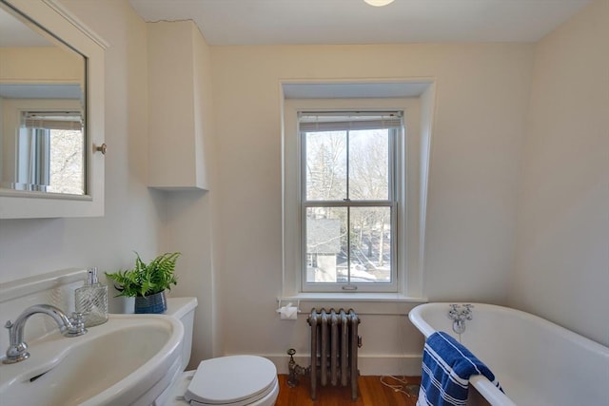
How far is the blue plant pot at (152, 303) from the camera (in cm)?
118.8
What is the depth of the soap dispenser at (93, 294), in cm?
93.0
